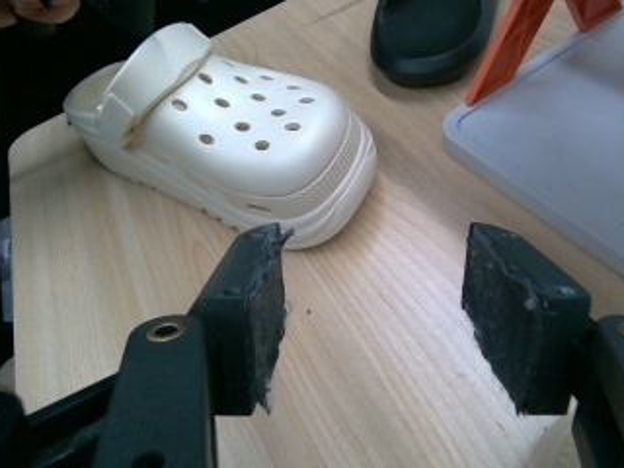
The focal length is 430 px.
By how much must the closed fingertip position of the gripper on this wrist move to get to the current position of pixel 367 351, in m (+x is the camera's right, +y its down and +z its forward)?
(0.011, 0.051, 0.095)

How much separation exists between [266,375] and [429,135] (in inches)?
9.42

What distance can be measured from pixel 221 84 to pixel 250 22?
0.807 feet

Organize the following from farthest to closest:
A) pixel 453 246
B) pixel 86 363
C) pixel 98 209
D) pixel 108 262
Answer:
pixel 98 209 → pixel 108 262 → pixel 86 363 → pixel 453 246

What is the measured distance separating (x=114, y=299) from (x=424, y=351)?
0.633ft

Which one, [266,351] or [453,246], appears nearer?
[266,351]

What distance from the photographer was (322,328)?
22.1 centimetres

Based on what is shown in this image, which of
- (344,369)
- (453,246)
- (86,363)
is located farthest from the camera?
(86,363)

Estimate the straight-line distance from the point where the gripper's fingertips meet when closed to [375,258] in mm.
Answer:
127

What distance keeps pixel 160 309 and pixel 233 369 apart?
7.86 inches

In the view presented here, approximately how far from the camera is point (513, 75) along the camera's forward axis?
276mm

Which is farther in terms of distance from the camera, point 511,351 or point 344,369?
point 344,369

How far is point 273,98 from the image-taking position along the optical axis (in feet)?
0.793

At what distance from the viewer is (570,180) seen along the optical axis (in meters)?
0.224

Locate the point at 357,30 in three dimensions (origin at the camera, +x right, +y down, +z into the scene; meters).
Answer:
(0.043, -0.189, 0.389)

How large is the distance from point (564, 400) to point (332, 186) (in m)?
0.168

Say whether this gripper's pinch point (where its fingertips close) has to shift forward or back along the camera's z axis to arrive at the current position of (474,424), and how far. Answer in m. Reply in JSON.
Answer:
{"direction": "forward", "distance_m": 0.063}

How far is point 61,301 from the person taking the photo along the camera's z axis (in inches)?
11.23

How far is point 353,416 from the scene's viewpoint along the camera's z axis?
19.0 centimetres

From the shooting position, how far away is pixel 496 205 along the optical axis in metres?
0.235

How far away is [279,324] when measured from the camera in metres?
0.095

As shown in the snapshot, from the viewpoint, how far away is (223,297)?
72 mm

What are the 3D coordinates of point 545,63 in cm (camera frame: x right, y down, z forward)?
(16.1, -11.8, 28.0)

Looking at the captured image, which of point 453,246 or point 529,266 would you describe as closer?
point 529,266

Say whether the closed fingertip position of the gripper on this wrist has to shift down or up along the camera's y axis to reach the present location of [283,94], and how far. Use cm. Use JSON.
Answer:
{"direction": "up", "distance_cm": 8.6}

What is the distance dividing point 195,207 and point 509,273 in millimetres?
252

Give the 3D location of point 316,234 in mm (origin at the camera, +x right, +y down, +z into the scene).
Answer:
(3, 1, 242)
